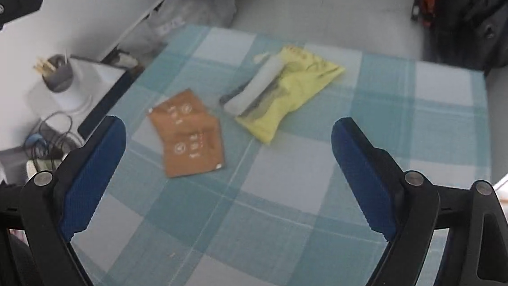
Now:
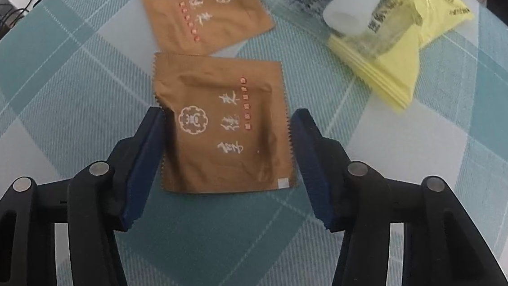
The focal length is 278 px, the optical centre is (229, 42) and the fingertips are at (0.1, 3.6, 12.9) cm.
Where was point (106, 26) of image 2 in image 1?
[134, 135]
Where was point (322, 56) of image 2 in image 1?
[236, 127]
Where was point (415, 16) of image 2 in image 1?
[284, 91]
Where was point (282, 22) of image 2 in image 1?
[217, 115]
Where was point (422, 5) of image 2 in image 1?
[289, 82]
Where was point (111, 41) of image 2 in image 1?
[138, 141]
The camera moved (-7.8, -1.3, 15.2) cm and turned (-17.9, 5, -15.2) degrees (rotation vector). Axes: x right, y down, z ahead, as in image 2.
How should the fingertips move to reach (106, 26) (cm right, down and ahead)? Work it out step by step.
Same point in image 1: (134, 135)
Lens distortion: too large to triangulate
Depth ~ 15.1 cm
Right of the camera ~ -7.2 cm
Down from the camera ~ -0.9 cm
Offset = (right, down, depth) - fingertips = (-7.2, -0.9, 15.1) - (0.1, 3.6, 12.9) = (-7.3, -4.5, 2.2) cm
Between the fingers? no
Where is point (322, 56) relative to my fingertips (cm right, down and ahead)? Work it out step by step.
Same point in image 1: (236, 127)
Lens distortion: small
With the camera's turn undone = (236, 127) rotated by (17.9, -5, 15.2) degrees = (202, 34)
Parallax in x = 202 - 322 = -120 px
Pixels from centre = 202 - 229 = -27 px
Depth = (focal length * move right - pixels from centre * move ahead) / parallax = (278 * (-7.8) - (-27) * 15.2) / (-120) = (-2168.4 - (-410.4)) / (-120) = -1758 / (-120) = 14.7 cm
Right of the camera ~ 5.1 cm
Down from the camera ~ 0.8 cm
Offset = (right, down, depth) - fingertips = (5.1, 0.8, 14.7) - (0.1, 3.6, 12.9) = (5.0, -2.8, 1.8) cm
Between the fingers? no
